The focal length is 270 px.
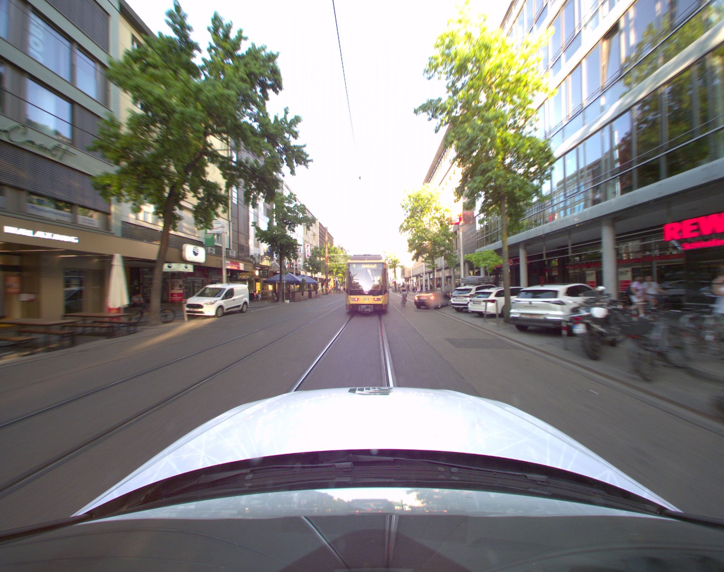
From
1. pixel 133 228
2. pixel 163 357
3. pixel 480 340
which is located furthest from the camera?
pixel 133 228

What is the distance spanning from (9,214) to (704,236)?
2606 centimetres

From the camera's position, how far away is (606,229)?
1101 centimetres

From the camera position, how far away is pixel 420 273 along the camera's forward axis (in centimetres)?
5577

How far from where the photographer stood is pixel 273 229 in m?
24.6

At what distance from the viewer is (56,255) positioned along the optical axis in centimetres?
1163

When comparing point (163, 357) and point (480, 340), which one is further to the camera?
point (480, 340)

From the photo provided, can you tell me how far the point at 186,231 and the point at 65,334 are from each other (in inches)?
518

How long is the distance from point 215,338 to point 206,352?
6.75 ft

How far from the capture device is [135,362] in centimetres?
581

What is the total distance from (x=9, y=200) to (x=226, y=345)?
11079 millimetres

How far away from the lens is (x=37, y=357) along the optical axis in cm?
669

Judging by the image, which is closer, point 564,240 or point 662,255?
point 662,255

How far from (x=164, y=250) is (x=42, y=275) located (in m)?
4.68

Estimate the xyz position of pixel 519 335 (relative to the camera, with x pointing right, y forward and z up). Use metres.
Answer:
(4.90, 8.72, -1.61)

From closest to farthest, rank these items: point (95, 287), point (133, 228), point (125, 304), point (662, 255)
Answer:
point (125, 304) → point (662, 255) → point (95, 287) → point (133, 228)

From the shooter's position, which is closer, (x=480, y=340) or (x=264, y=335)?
(x=480, y=340)

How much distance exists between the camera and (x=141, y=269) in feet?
65.8

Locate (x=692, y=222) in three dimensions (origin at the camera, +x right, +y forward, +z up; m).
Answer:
(9.71, 8.09, 1.83)

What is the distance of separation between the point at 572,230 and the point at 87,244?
21.5m

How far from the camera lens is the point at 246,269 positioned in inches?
932

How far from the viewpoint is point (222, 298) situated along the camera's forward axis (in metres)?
15.2

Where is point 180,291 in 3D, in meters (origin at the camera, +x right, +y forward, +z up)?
(-13.23, 19.18, -0.48)
